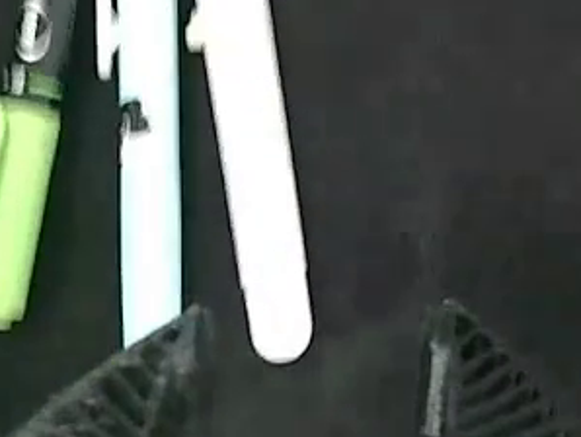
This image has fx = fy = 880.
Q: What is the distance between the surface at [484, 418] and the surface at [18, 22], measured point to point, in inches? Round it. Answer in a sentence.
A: distance from the surface at [484, 418] to the surface at [18, 22] is roughly 4 inches
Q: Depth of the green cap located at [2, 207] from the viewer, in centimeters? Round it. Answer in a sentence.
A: The green cap located at [2, 207] lies at roughly 16 centimeters from the camera.
